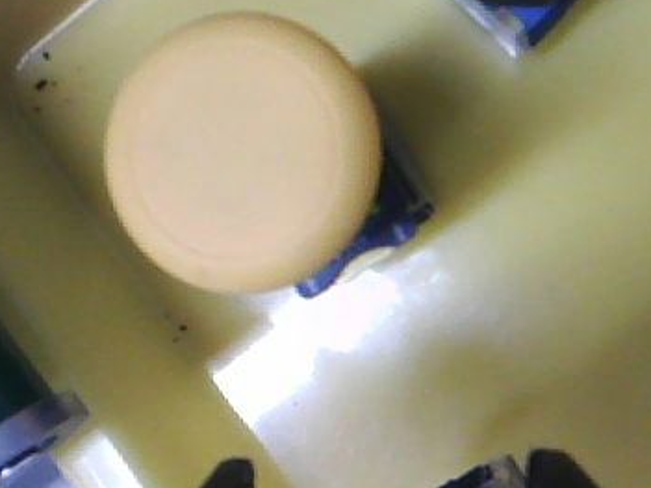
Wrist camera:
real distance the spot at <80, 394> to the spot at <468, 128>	9.6 centimeters
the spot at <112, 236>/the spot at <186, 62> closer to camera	The spot at <186, 62>
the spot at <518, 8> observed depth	17.0 centimeters
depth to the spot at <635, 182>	18.8 centimeters
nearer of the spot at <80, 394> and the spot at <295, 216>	The spot at <295, 216>
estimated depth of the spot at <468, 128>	19.5 centimeters
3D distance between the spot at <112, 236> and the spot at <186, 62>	9.2 centimeters
